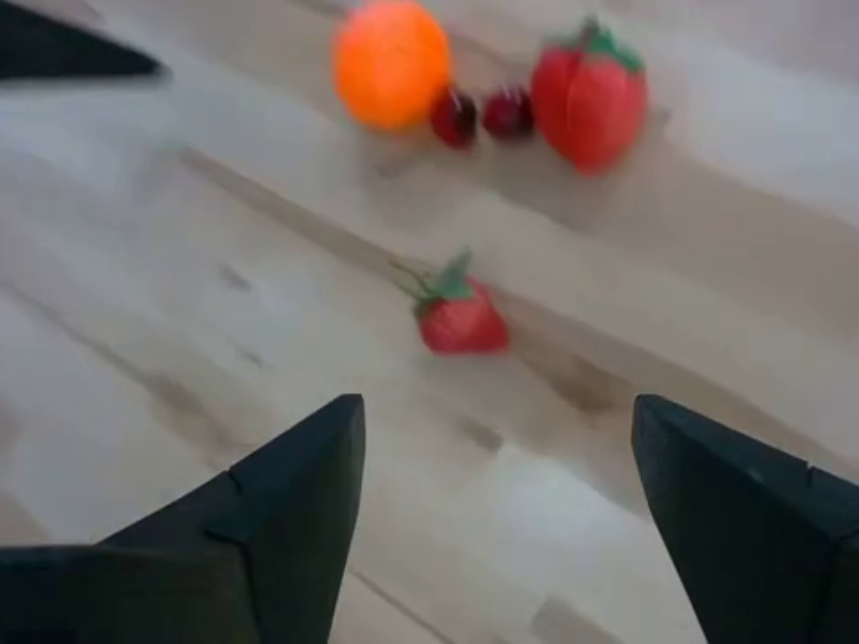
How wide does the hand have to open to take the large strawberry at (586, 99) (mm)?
47 millimeters wide.
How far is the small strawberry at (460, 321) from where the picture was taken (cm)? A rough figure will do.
22 centimeters or so.
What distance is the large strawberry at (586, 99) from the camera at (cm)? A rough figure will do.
It's 21 centimeters away.
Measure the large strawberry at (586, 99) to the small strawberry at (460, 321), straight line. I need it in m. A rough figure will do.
Estimated: 0.09 meters.
